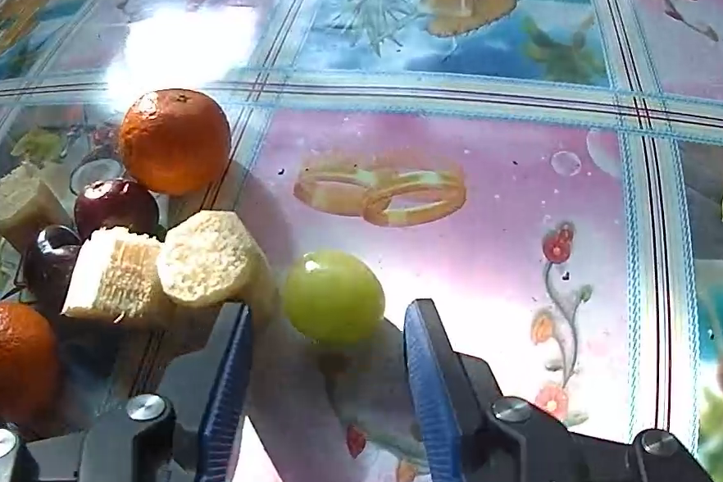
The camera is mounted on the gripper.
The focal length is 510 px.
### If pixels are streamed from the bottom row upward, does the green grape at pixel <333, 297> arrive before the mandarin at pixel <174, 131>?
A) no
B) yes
B) yes

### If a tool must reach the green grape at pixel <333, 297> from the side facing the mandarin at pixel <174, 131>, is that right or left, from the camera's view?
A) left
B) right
A) left

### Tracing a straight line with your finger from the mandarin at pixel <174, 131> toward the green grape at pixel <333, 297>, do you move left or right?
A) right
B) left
A) right

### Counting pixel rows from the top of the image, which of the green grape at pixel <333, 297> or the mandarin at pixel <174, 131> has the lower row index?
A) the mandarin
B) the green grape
A) the mandarin

